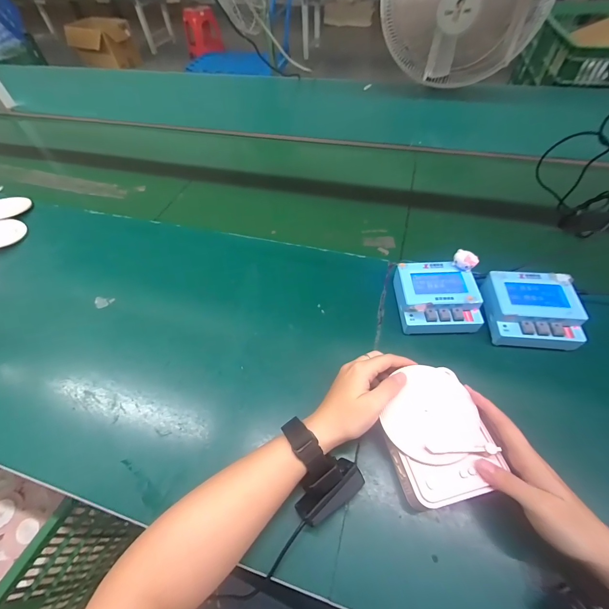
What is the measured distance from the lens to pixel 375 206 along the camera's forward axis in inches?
24.29

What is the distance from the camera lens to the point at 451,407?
0.337 m

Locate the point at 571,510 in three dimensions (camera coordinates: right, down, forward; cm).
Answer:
(21.8, 16.8, 25.4)

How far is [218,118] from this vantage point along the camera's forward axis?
1462 millimetres

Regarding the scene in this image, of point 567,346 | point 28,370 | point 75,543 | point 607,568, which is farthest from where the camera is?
point 75,543

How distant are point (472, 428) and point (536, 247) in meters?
0.416

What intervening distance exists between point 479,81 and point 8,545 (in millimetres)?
1787

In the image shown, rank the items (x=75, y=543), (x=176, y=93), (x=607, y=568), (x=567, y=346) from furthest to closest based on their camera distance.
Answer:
(x=176, y=93) > (x=75, y=543) > (x=567, y=346) > (x=607, y=568)

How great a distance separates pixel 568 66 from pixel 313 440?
57.61 inches

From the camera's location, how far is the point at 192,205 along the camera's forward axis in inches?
26.99

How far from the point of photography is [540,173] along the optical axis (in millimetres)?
534

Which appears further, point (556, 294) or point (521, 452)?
point (556, 294)

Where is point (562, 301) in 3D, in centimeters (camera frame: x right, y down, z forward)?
(33.3, -0.4, 40.1)

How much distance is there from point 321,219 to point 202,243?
0.235m

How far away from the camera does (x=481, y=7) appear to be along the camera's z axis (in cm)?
76.7

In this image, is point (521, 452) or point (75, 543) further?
point (75, 543)

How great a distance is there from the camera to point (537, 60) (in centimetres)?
121.1

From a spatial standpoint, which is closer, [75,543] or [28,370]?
[28,370]

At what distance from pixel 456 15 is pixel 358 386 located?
3.244 ft

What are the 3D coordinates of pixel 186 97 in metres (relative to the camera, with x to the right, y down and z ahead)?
(-0.534, -0.938, 1.399)

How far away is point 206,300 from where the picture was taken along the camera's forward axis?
544mm

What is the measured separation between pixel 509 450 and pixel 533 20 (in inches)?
39.92

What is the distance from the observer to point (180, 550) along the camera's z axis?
265 millimetres
